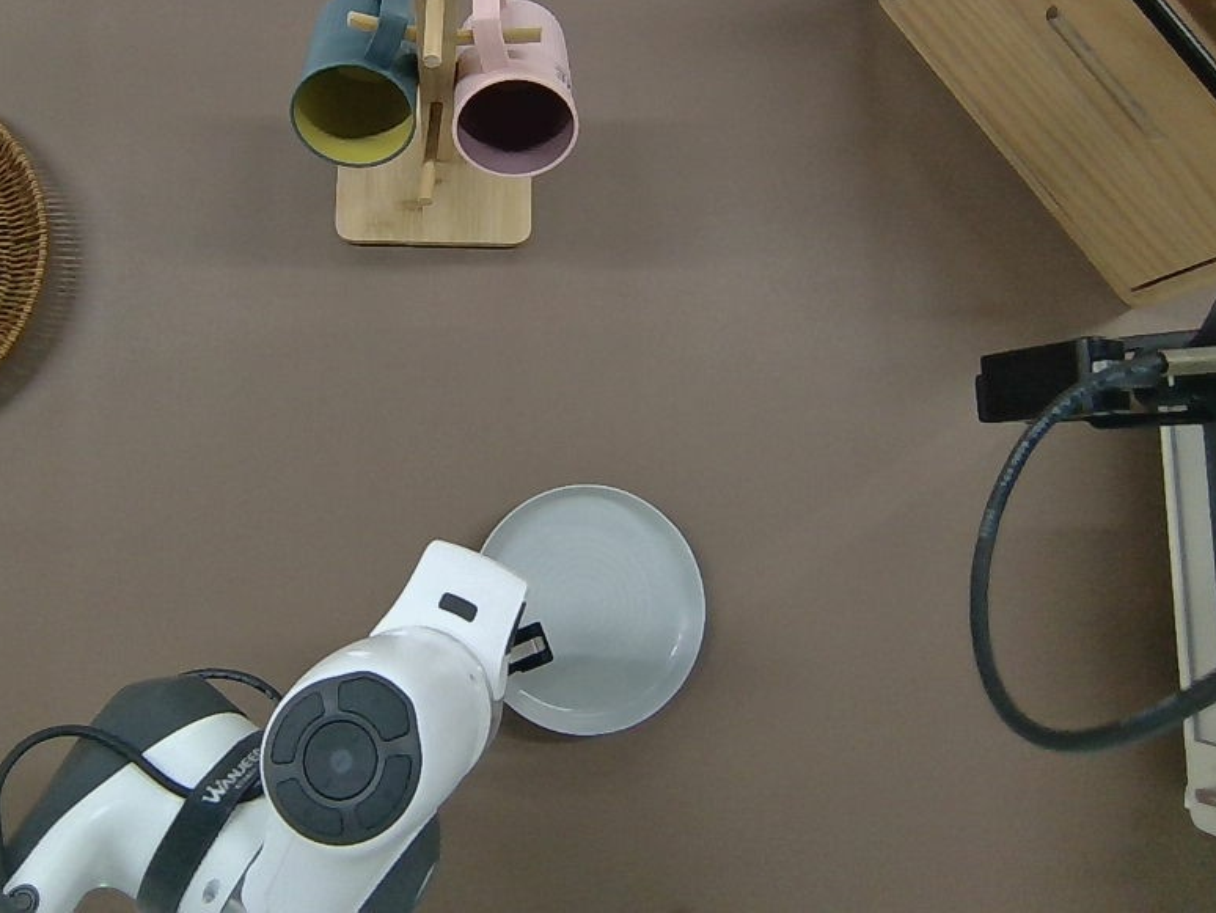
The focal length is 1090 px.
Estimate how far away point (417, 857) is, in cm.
50.5
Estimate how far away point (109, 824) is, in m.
0.502
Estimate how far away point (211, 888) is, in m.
0.497
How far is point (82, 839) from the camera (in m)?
0.493
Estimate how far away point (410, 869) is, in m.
0.502
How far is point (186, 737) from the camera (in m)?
0.528
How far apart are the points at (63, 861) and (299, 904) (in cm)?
10.6
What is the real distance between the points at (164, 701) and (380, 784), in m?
0.138
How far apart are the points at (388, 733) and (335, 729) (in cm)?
2.3
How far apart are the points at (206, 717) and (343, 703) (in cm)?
10.7
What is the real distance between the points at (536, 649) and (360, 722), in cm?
26.7
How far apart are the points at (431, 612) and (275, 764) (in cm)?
15.9
